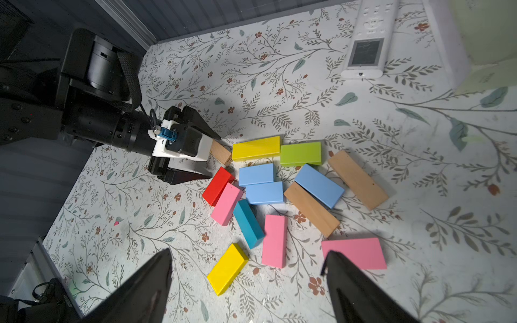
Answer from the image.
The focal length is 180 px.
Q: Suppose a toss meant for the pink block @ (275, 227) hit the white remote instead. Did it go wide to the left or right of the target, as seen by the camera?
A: Right.
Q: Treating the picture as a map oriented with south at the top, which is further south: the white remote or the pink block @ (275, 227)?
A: The white remote.
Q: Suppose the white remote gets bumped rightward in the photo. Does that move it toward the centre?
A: No.
